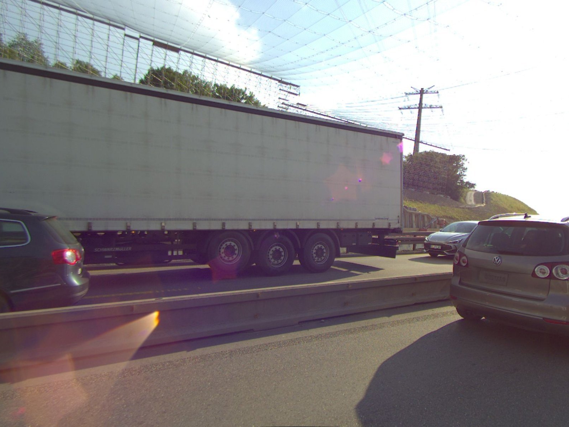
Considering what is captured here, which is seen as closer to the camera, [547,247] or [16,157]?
[547,247]

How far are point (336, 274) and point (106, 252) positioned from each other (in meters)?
5.62

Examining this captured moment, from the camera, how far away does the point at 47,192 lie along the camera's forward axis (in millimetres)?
6578

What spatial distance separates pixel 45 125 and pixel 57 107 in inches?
14.7

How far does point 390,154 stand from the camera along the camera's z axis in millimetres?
10732

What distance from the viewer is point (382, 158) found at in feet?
34.7

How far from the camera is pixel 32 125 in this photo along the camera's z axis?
6.46 metres

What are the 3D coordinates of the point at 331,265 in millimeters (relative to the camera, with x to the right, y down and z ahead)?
(1369, 1447, 10074)

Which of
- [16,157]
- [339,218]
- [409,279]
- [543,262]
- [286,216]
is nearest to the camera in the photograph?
[543,262]

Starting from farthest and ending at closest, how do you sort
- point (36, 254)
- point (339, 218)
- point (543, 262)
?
point (339, 218)
point (36, 254)
point (543, 262)

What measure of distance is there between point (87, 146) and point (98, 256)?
3.07 meters

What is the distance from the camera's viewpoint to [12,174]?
20.9 feet

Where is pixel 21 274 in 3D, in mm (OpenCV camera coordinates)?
(-3005, 673, 4171)

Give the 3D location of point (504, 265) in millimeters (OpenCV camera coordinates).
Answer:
(2274, 514, 3504)

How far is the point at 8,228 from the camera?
5347mm

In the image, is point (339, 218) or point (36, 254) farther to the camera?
point (339, 218)

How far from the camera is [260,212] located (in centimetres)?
861

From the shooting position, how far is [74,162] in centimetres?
680

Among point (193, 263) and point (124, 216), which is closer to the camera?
point (124, 216)

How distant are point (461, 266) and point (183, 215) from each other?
5711mm

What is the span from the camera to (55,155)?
6.66 m

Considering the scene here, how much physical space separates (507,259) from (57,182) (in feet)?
23.8

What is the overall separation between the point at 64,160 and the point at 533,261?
7.49 meters
